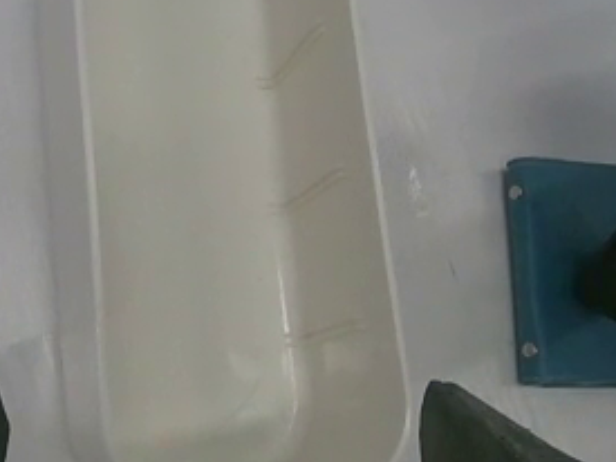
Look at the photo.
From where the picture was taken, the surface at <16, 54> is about 13.2 inches away.
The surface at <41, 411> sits 12.2 inches from the camera.
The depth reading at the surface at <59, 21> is 11.8 inches.
